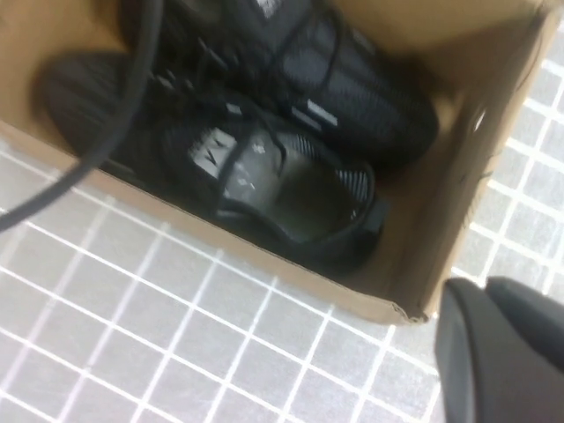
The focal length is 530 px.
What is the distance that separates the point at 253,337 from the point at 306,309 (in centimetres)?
4.6

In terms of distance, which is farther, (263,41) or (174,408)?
(174,408)

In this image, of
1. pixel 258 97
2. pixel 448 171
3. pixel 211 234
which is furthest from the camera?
pixel 448 171

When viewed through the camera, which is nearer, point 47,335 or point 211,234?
point 211,234

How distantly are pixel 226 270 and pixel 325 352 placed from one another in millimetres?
99

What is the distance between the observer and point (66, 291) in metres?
0.407

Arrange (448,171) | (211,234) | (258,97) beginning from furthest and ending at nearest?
(448,171), (258,97), (211,234)

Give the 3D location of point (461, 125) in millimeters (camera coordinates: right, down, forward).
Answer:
(150, -74, 429)

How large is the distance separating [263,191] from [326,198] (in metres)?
0.042

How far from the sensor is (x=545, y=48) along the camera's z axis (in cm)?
31.2

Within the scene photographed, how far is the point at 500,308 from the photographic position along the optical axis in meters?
0.100

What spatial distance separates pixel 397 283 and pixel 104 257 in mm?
224

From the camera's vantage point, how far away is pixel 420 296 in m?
0.298

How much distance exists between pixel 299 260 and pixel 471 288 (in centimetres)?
22.1

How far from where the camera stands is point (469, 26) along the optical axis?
1.204ft

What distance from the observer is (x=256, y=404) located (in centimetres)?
39.5

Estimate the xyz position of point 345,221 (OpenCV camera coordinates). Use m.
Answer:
(0.043, 0.003, 0.324)

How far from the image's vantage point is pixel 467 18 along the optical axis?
36.0 cm

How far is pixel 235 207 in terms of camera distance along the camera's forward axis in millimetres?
327

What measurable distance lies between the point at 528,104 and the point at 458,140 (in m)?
0.080

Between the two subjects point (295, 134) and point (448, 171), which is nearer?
point (295, 134)

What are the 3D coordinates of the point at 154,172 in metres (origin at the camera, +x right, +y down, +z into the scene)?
(-0.077, -0.029, 0.340)

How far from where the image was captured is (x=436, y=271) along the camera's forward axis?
297 millimetres
